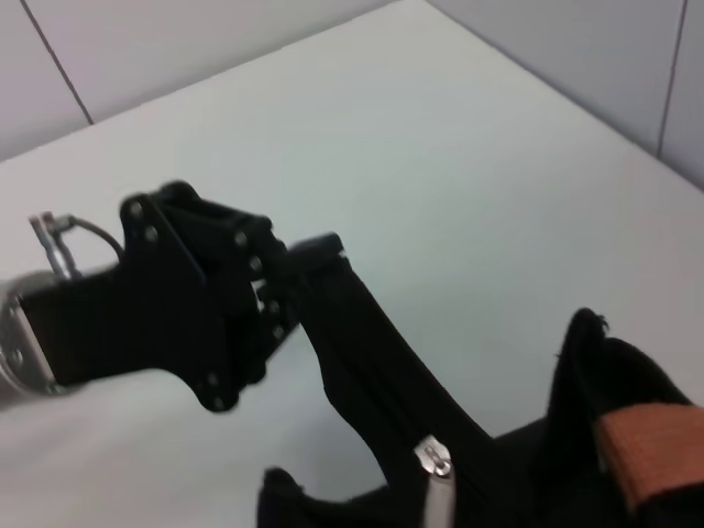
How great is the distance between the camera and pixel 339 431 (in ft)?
1.407

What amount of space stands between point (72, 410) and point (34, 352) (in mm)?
272

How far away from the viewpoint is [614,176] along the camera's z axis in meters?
0.552

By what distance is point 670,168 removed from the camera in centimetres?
54.5

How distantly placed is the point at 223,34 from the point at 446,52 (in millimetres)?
248

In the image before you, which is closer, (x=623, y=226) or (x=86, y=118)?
(x=623, y=226)

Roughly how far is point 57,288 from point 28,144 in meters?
0.584

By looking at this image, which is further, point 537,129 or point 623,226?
point 537,129

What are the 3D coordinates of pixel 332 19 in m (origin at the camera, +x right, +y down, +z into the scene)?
(-0.032, -0.295, 0.803)

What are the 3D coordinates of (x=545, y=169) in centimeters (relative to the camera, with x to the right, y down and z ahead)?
(15.9, -8.2, 57.2)

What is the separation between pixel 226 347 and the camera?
20.8cm

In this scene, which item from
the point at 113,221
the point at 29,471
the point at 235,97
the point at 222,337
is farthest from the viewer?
the point at 235,97

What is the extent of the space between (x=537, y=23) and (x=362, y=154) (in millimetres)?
196

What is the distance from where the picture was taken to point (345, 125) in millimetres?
664

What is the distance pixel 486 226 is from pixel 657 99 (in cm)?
15.8

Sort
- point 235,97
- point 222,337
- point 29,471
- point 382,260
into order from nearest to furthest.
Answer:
point 222,337 < point 29,471 < point 382,260 < point 235,97

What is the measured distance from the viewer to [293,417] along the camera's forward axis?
1.451ft

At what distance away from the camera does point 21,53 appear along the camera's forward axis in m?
0.663

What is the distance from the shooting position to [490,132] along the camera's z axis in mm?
619

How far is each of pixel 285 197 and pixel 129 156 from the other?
195 mm

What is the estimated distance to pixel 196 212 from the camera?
19.6 cm

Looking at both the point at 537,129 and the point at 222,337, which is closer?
the point at 222,337

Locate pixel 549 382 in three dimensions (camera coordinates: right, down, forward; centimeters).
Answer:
(12.2, 7.5, 43.2)
